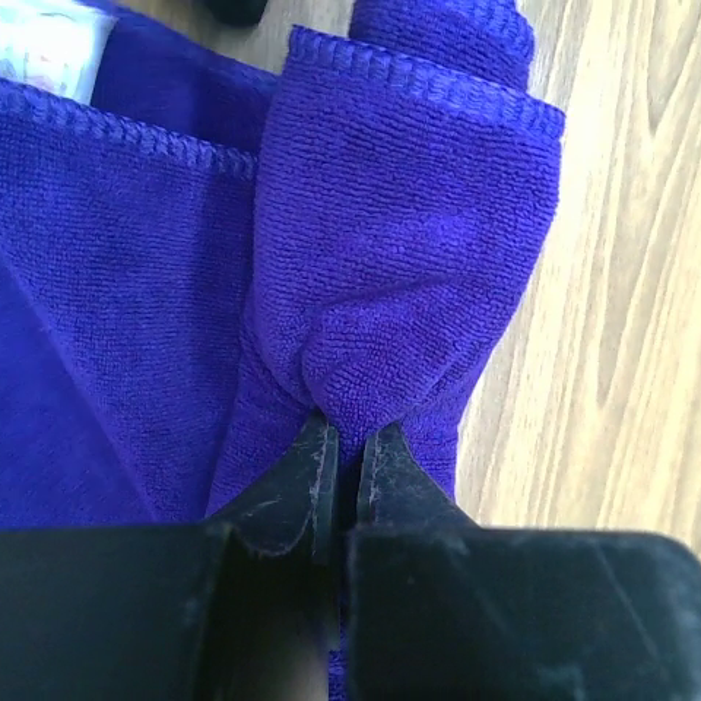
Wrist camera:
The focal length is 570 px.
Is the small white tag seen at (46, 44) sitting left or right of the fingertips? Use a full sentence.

To line up with the small white tag seen at (46, 44), the gripper must shift left.

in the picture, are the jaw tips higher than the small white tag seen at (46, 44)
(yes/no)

No.

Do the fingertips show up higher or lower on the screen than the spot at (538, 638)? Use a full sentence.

In the image, the fingertips appear higher than the spot at (538, 638).

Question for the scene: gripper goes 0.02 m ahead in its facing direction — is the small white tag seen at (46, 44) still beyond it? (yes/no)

yes

